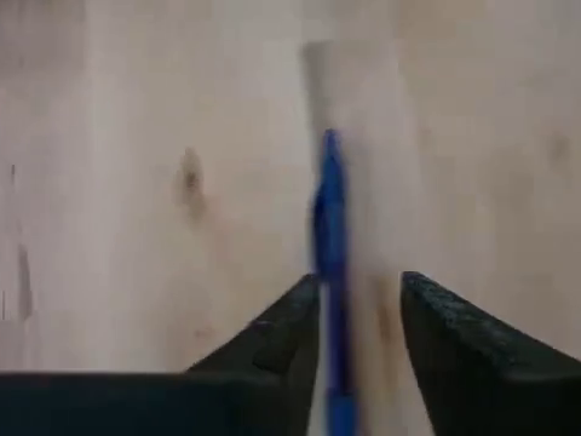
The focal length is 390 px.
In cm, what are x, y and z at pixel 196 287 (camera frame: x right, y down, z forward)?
(-3.7, 2.8, 15.8)

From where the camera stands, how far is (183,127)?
171 millimetres

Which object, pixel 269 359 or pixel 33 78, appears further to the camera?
pixel 33 78

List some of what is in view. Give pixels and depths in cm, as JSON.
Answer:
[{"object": "slim blue pen", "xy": [329, 218], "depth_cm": 15.6}]

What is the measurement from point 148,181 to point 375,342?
11.3cm

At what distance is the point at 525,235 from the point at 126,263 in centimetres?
16.2

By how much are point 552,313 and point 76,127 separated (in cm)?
21.0

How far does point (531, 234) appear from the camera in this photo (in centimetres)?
15.1

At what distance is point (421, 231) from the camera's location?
0.155 metres

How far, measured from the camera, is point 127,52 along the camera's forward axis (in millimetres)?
179

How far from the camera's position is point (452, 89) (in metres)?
0.164

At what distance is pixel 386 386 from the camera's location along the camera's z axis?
0.145 m

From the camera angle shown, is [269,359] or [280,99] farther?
[280,99]

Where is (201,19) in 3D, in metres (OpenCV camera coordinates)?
(-0.040, -0.089, 0.179)

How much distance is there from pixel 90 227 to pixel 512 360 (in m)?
0.160

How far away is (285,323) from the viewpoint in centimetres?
7.4

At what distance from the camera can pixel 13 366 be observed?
0.158m

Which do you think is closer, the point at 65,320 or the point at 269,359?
the point at 269,359
